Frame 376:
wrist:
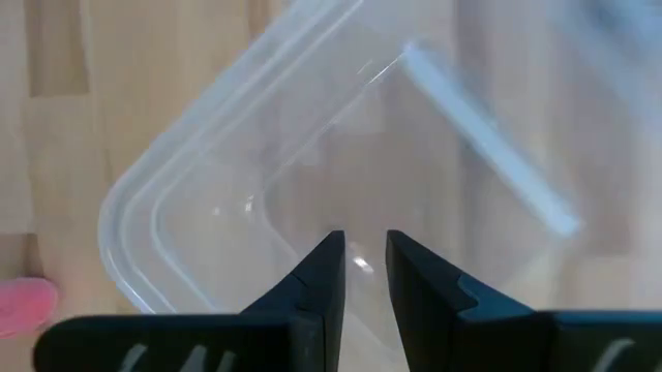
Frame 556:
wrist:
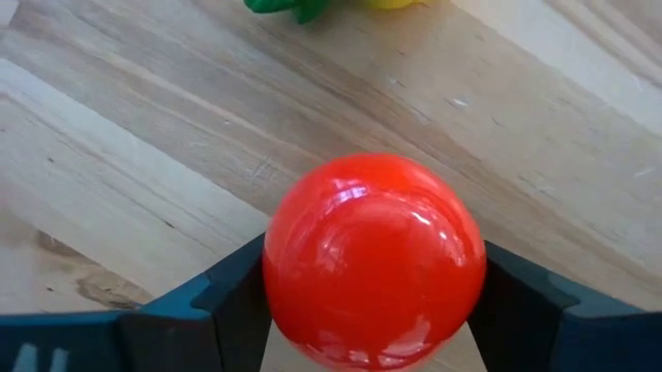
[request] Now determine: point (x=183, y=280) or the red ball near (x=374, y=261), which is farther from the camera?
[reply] It's point (x=183, y=280).
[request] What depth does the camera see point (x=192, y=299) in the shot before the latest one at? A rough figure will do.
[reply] Maybe 0.17 meters.
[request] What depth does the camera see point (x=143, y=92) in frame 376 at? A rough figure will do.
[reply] I'd say 0.17 meters.
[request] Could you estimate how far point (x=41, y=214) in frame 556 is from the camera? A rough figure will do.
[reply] Maybe 0.11 meters.
